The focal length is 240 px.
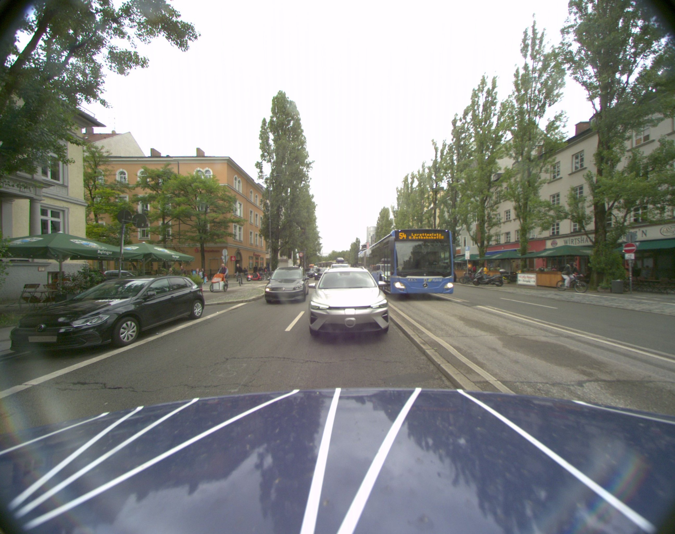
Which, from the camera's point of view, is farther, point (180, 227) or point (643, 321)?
point (180, 227)

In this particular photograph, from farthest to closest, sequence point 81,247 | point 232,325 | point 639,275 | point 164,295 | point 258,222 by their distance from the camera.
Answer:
point 258,222
point 639,275
point 81,247
point 232,325
point 164,295

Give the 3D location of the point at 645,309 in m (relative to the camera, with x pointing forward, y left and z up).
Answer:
(9.20, -11.93, -1.54)

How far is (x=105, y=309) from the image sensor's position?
16.1 feet

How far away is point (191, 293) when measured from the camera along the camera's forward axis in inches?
294

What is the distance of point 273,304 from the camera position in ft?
35.8

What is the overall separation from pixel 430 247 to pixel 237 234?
1300 inches

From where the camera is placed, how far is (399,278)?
9.90m

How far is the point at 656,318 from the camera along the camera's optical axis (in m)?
7.76

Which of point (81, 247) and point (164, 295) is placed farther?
point (81, 247)

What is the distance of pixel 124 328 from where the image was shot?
16.2ft

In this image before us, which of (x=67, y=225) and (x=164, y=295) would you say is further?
(x=67, y=225)

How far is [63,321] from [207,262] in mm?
31900

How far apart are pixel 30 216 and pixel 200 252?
22.6 m

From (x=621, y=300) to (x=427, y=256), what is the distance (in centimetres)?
948

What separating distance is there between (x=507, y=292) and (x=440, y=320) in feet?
39.6

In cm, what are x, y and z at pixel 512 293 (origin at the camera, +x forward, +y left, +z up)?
(1510, -1105, -154)

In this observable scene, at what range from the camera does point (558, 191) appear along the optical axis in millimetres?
24409

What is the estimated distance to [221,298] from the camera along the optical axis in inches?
512

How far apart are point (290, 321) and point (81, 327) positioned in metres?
4.54

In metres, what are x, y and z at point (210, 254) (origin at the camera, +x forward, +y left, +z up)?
(33.23, 17.95, 2.11)

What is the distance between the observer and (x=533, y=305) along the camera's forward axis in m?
10.2

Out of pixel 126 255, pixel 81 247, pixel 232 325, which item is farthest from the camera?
pixel 126 255
